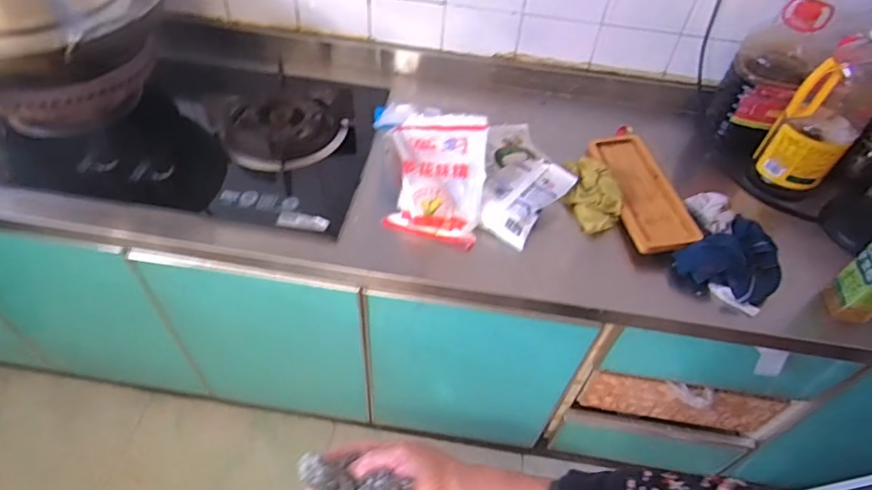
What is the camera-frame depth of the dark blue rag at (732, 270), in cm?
83.4
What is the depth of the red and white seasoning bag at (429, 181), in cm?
84.5
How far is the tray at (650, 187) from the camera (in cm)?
93.5
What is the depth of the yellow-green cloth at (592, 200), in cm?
91.0
